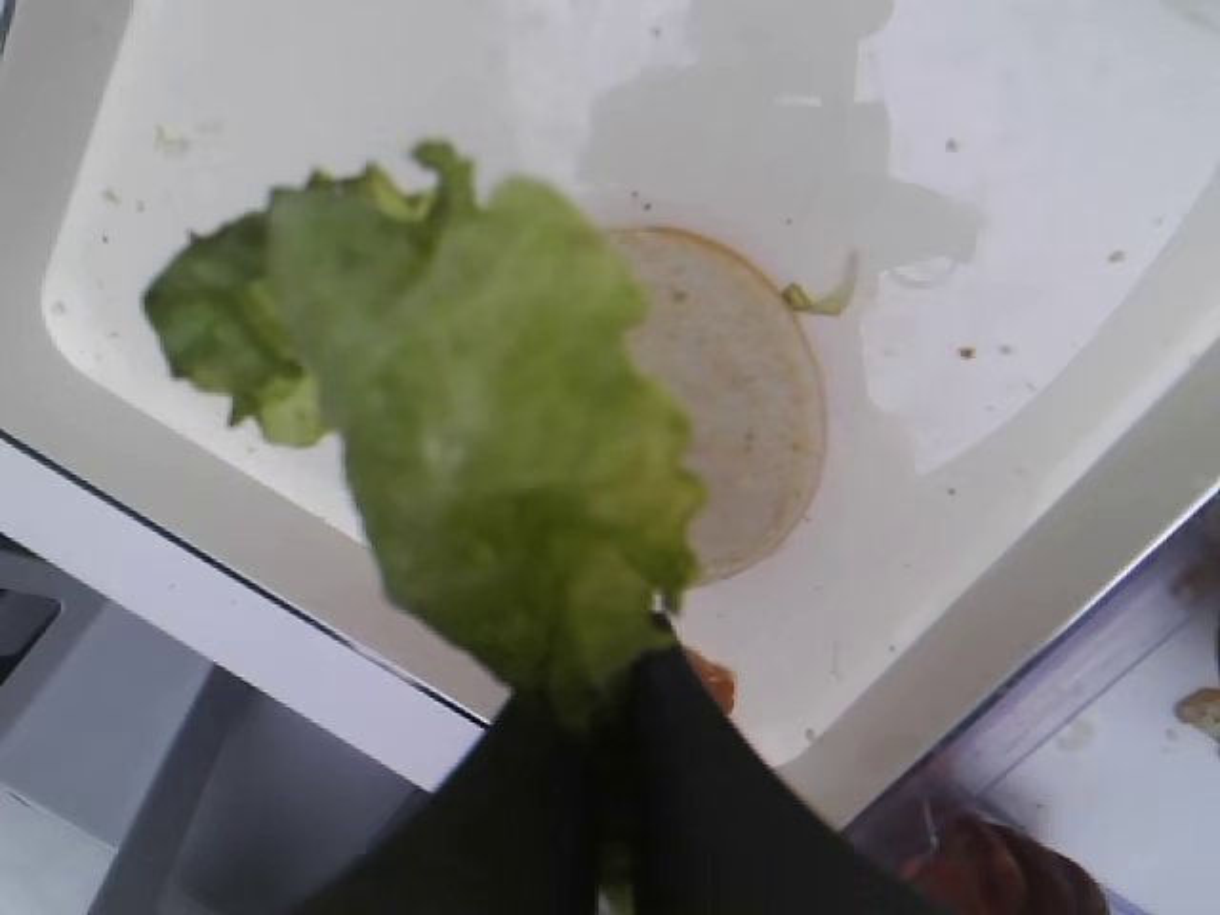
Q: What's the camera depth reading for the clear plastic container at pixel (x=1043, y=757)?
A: 24.3 cm
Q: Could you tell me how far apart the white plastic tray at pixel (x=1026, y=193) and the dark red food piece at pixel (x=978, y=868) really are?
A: 15.2 cm
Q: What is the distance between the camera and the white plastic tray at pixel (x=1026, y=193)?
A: 19.1 cm
